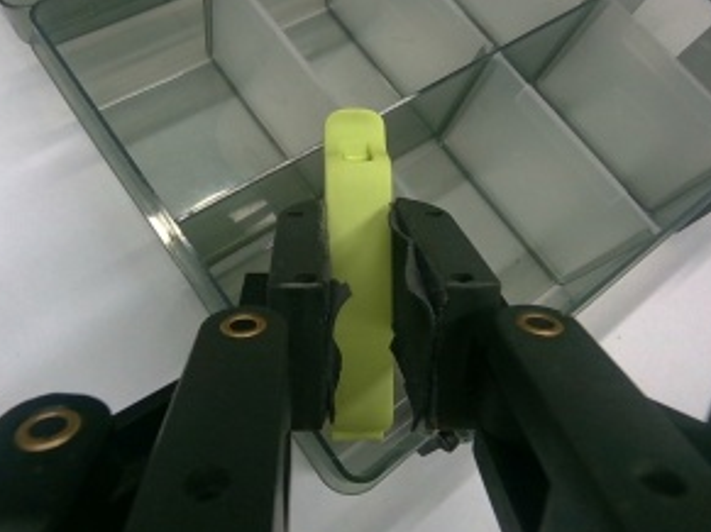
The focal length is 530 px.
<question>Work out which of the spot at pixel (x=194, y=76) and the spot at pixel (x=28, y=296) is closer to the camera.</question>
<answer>The spot at pixel (x=28, y=296)</answer>
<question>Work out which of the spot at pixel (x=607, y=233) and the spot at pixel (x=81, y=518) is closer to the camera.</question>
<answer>The spot at pixel (x=81, y=518)</answer>
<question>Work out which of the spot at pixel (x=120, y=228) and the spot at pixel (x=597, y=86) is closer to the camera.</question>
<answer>The spot at pixel (x=120, y=228)</answer>
